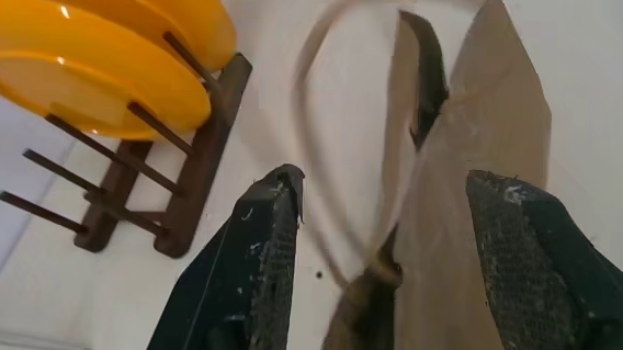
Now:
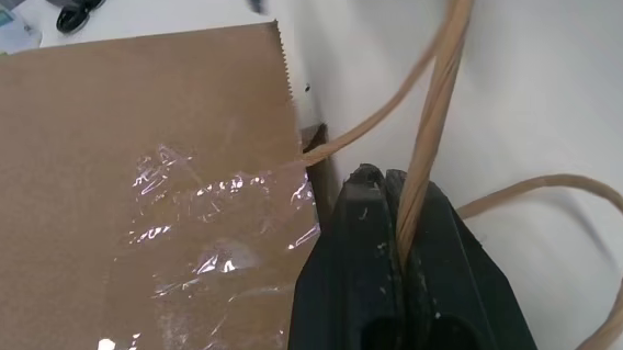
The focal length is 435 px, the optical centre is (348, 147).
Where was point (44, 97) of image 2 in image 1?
out of view
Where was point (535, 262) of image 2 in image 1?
out of view
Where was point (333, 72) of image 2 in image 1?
out of view
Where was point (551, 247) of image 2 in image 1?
out of view
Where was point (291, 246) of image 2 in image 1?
out of view
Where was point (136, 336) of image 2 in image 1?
out of view
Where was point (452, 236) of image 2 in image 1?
on the gripper
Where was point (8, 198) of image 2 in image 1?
out of view
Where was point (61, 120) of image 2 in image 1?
out of view
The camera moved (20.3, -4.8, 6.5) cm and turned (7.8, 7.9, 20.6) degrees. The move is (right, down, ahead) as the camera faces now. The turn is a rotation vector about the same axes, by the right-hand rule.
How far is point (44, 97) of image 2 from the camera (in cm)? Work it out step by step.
Match in image 1: out of view, so can't triangulate
Depth by eye ≈ 13.5 cm
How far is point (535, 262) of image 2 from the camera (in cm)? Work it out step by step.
Match in image 1: out of view, so can't triangulate
Depth by eye ≈ 13.7 cm
